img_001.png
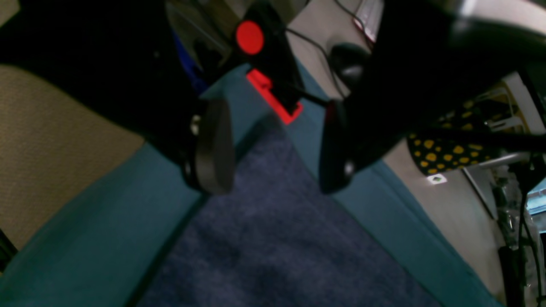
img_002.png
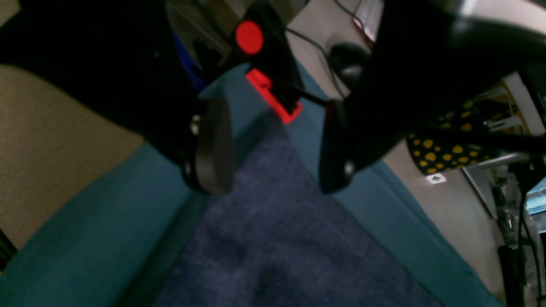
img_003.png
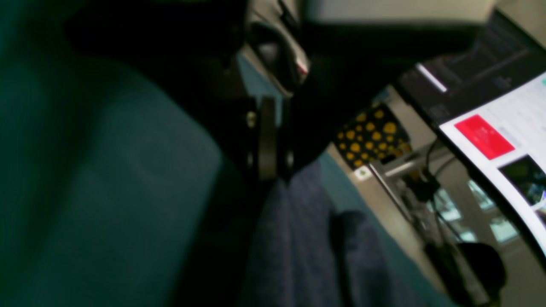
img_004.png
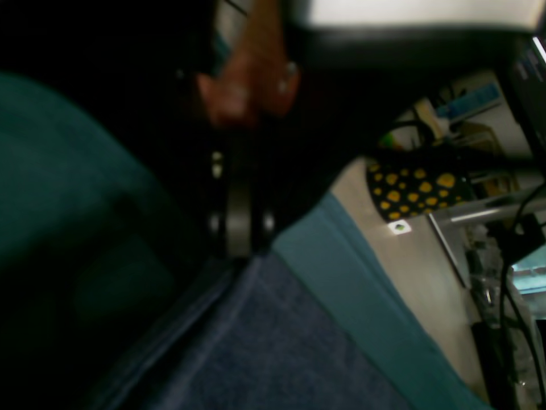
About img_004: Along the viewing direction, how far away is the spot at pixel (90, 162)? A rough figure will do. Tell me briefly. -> Estimated at 12 cm.
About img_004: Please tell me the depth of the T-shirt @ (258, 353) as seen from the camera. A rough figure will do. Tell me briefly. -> That's 16 cm.
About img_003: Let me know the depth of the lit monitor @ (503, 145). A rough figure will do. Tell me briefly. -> I'd say 52 cm.
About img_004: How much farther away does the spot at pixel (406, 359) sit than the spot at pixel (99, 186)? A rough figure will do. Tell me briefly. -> 20 cm.
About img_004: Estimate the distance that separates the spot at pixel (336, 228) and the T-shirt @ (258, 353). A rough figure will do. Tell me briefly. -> Estimated: 16 cm.
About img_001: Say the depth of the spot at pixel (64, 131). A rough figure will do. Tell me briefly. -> It's about 65 cm away.
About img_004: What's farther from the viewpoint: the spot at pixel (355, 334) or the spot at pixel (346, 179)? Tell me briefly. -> Looks like the spot at pixel (346, 179).
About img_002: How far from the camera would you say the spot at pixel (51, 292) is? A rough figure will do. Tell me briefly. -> 8 cm, roughly.
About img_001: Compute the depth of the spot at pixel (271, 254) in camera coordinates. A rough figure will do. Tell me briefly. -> 15 cm, roughly.
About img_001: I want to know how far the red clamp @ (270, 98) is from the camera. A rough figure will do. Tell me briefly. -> 20 cm.
